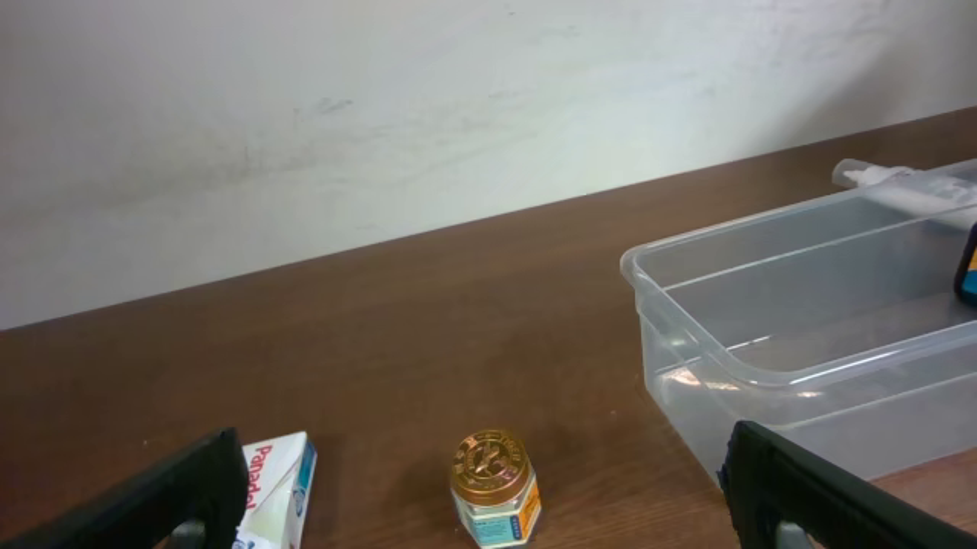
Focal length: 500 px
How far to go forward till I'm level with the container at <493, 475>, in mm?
About 99 millimetres, forward only.
